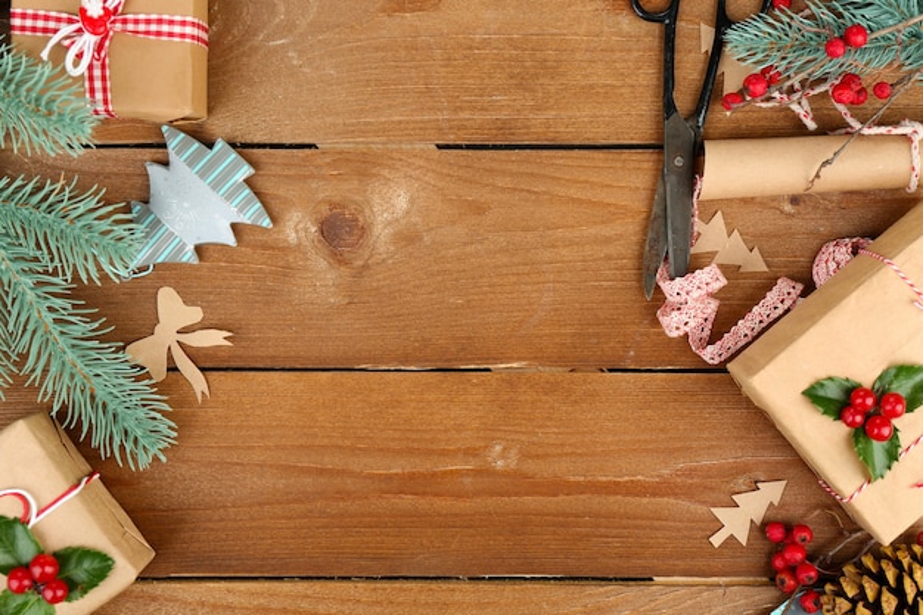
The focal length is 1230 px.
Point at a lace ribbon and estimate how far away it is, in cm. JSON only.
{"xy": [704, 310], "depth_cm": 61.7}
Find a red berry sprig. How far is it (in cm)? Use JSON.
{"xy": [793, 562], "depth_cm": 62.7}
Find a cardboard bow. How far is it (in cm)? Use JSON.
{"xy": [173, 341], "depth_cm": 62.7}
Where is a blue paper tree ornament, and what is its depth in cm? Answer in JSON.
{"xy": [195, 201], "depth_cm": 61.1}
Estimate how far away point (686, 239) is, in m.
0.61
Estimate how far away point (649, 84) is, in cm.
61.9
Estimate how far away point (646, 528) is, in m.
0.64
